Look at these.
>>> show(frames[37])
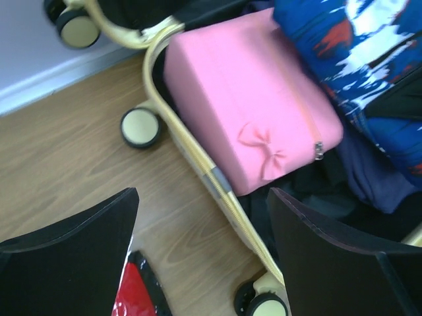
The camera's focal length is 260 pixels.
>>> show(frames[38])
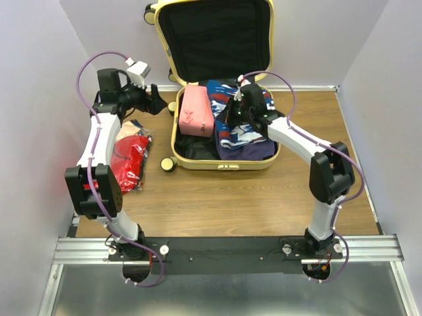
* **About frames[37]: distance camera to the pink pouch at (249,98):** 273 mm
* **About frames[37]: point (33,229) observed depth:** 339 mm
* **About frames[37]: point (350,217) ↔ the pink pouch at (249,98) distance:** 269 mm
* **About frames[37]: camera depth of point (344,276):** 66 mm
